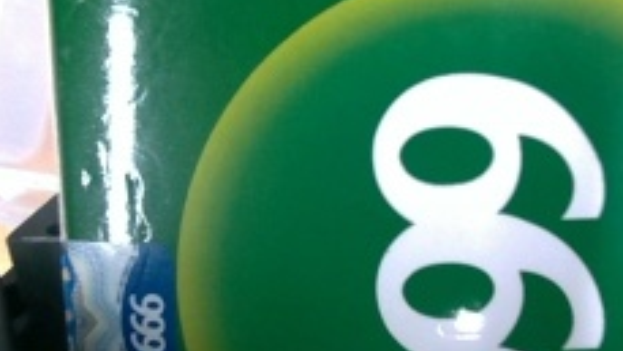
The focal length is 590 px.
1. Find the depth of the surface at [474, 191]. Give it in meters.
0.064 m
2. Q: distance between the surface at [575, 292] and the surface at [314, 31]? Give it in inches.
1.6 in
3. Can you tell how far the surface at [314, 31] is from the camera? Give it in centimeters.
6.5 cm
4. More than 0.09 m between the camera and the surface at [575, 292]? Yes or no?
no
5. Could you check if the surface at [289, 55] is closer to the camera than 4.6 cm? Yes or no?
no
